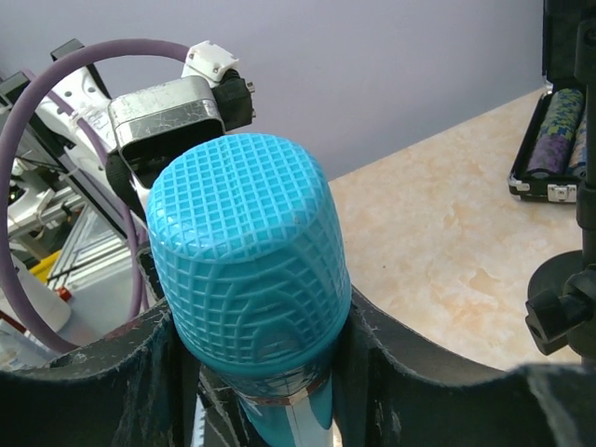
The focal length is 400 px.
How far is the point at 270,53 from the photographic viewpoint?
2.131ft

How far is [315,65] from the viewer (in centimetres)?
67.1

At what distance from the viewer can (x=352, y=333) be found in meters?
0.098

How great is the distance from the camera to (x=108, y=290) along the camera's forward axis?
794 millimetres

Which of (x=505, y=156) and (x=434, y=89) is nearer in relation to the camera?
(x=505, y=156)

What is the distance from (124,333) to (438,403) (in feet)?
0.224

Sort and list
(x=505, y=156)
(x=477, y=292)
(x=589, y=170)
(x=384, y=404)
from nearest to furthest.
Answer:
(x=384, y=404) < (x=589, y=170) < (x=477, y=292) < (x=505, y=156)

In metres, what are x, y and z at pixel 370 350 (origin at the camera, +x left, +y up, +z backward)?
(-0.014, -0.026, -0.082)

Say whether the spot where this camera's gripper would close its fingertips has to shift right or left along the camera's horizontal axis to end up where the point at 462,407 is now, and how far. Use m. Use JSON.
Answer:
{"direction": "right", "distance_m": 0.030}

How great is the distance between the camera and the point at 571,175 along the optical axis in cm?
47.6

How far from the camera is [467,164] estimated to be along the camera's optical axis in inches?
24.55

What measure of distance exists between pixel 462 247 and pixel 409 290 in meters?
0.088

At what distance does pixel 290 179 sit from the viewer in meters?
0.077

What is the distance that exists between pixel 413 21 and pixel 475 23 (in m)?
0.104

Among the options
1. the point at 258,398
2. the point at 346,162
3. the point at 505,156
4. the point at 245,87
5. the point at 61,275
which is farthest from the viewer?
the point at 61,275

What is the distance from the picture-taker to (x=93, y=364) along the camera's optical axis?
6.8 centimetres

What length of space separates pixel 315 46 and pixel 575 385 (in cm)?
68.7

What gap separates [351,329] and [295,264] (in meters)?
0.035

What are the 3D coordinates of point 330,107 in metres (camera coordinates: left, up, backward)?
(-0.056, 0.205, -0.717)

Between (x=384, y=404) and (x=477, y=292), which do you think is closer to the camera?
(x=384, y=404)

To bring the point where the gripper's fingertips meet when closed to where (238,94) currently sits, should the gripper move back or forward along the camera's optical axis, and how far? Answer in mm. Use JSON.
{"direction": "forward", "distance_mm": 19}

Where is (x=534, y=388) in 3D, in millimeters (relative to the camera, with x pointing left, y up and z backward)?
(-21, -15, -37)

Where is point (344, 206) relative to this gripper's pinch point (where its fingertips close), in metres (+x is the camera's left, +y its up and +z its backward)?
(-0.087, 0.050, -0.529)

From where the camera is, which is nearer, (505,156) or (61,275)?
(505,156)

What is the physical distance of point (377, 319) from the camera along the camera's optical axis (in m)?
0.100

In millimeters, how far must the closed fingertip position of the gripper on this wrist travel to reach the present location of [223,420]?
60

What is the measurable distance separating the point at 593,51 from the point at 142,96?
259mm
